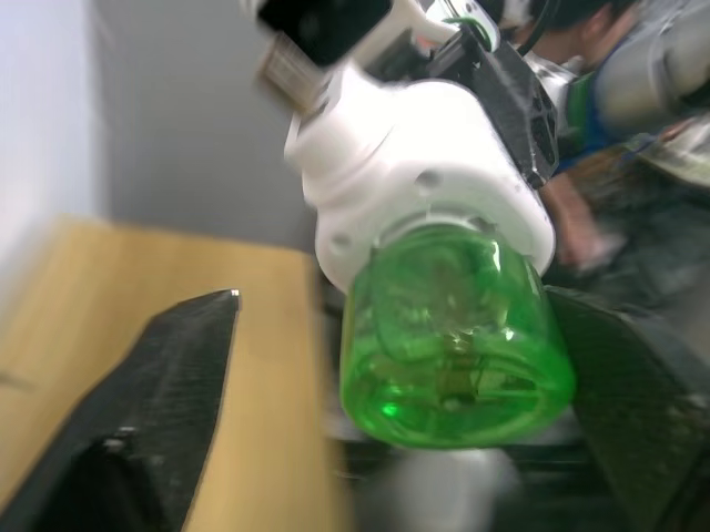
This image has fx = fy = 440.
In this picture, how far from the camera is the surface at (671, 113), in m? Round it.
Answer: 0.25
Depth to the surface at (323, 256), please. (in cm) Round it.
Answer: 11
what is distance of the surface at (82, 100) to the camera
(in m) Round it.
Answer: 0.59
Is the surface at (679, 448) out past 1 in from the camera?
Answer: yep
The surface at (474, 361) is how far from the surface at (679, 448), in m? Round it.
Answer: 0.03
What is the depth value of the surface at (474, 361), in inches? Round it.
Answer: 3
